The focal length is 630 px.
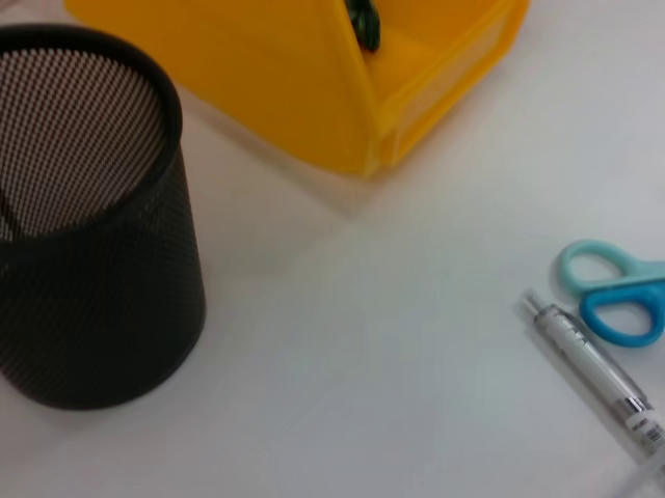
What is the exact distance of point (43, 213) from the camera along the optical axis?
23.9 centimetres

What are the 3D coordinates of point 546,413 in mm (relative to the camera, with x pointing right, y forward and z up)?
(83, 240, -61)

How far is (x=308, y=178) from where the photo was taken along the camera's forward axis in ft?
0.977

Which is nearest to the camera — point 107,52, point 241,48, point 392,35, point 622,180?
point 107,52

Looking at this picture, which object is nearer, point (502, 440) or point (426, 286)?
point (502, 440)

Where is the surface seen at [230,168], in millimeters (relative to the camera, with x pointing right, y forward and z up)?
(-45, 298, 39)

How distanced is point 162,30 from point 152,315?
156 mm

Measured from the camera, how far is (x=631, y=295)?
0.265 m

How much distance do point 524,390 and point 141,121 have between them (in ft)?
0.557

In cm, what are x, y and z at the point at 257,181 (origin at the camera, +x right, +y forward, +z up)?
(-3.2, 29.5, 3.3)

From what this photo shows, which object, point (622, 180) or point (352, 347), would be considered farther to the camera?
point (622, 180)

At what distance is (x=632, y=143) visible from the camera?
0.326 metres

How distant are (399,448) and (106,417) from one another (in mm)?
105

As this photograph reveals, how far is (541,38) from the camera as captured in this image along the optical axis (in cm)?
37.0

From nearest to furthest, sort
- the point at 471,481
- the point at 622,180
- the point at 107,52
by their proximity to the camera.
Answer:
the point at 107,52, the point at 471,481, the point at 622,180

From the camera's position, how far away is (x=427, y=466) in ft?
0.741

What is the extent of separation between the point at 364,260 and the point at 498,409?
0.081m

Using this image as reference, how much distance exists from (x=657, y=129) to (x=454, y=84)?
125mm

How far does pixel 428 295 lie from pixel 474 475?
2.91 inches

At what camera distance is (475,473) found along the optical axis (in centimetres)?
22.5

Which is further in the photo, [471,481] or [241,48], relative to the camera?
[241,48]

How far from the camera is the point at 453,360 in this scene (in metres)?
0.250

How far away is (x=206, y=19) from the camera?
0.264 m
